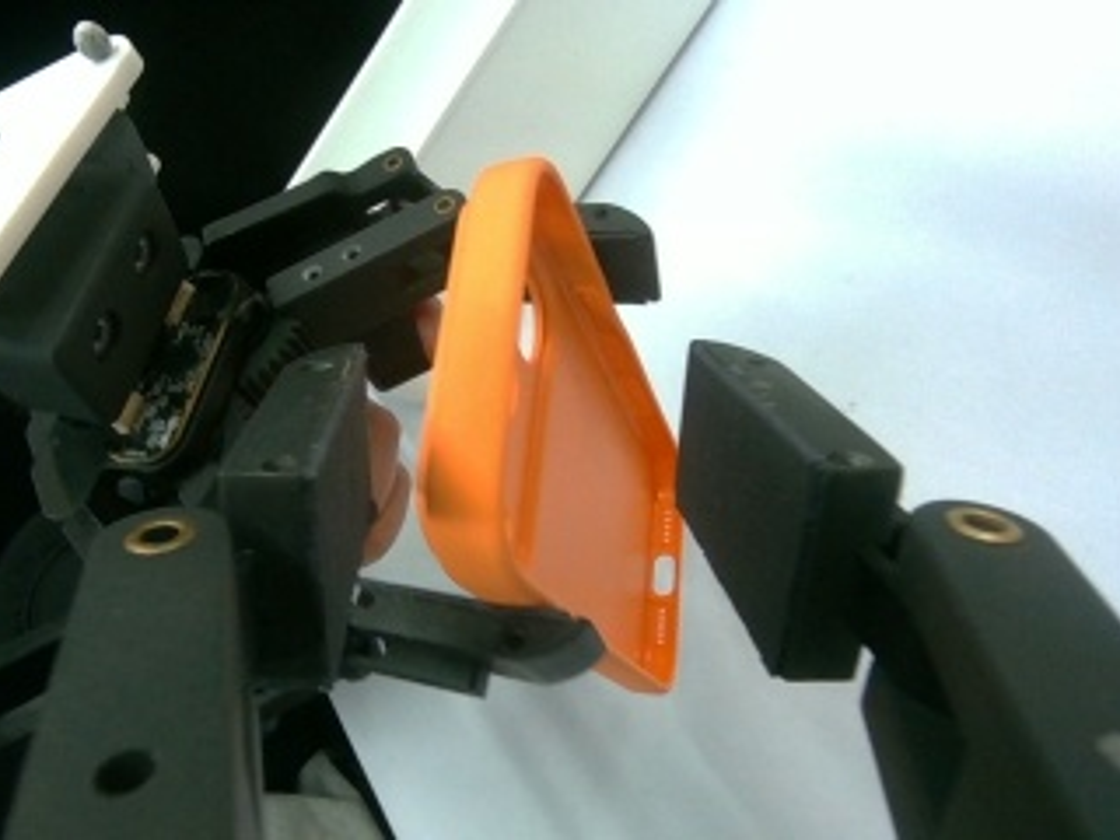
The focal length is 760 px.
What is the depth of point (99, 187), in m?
0.145
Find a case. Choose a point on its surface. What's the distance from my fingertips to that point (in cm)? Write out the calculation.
Where the fingertips would meet: at (531, 464), depth ~ 11.2 cm
Case: at (554, 435), depth ~ 16.1 cm
Forward = object depth - fingertip depth = 16.1 - 11.2 = 4.9 cm
Right of the fingertips ~ 0.9 cm
Down from the fingertips ~ -0.3 cm
Straight-line distance = sqrt(forward**2 + right**2 + down**2) = sqrt(4.9**2 + 0.9**2 + (-0.3)**2) = 5.0 cm
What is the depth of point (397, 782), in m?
0.333
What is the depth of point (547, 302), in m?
0.161
